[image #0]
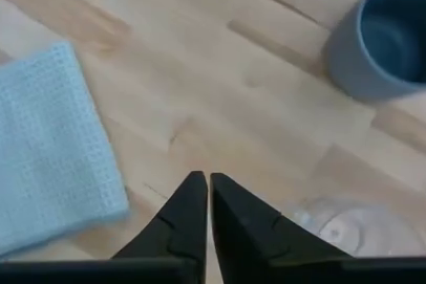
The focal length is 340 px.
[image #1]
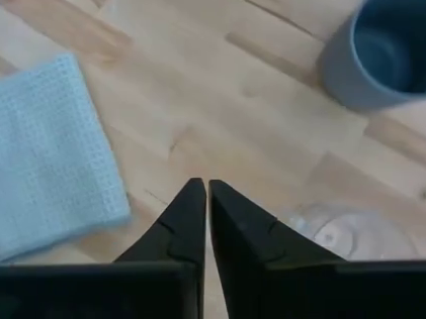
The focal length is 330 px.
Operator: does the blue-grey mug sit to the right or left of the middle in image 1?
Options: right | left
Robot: right
